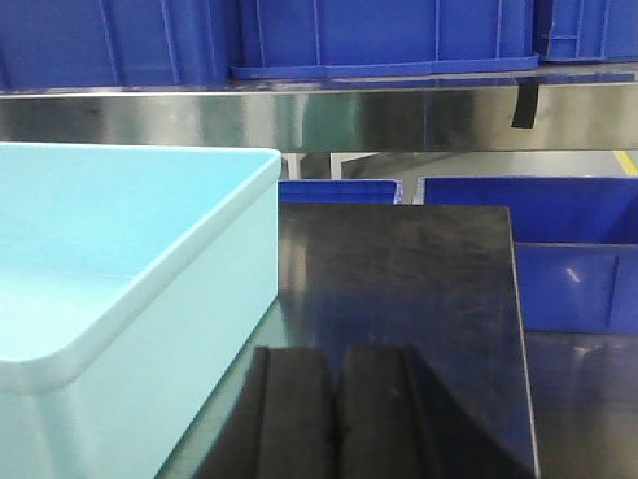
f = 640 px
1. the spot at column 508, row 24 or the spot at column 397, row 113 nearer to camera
the spot at column 397, row 113
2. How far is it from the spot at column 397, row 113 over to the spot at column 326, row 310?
~22.6 cm
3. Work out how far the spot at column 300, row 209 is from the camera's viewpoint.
~58.7 cm
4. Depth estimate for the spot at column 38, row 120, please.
~64.2 cm
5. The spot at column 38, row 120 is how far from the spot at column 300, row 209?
~28.2 cm
